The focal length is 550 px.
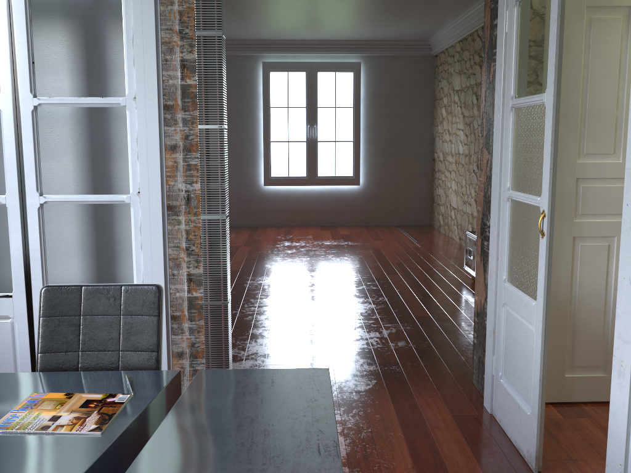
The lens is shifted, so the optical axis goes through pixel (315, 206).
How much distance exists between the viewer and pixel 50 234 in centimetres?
281

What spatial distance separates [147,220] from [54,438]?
3.85 feet

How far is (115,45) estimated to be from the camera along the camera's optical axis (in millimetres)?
2710

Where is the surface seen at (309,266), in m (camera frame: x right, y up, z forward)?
(-0.07, -0.69, 6.21)

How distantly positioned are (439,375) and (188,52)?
2346 millimetres

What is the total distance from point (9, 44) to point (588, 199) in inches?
112

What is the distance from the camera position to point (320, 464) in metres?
1.30

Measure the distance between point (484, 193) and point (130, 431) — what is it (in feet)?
7.17

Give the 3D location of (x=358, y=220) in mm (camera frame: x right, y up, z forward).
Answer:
(718, -248, 9149)

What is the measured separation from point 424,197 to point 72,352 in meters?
7.73

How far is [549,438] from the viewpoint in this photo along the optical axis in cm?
262

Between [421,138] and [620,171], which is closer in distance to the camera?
[620,171]

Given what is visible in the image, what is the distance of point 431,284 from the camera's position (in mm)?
5429

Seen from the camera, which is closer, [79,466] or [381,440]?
[79,466]

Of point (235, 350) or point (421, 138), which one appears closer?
point (235, 350)

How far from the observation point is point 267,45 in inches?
341

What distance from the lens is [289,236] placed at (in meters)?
8.17

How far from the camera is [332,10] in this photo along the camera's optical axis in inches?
262

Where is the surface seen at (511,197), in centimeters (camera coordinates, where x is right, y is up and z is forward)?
(93, 4, 260)

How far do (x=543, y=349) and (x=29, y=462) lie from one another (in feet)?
6.24

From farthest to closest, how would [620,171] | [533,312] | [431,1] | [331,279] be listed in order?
[431,1] → [331,279] → [620,171] → [533,312]

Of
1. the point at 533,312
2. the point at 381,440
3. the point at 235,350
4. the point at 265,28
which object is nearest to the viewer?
the point at 533,312

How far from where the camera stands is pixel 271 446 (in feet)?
4.50
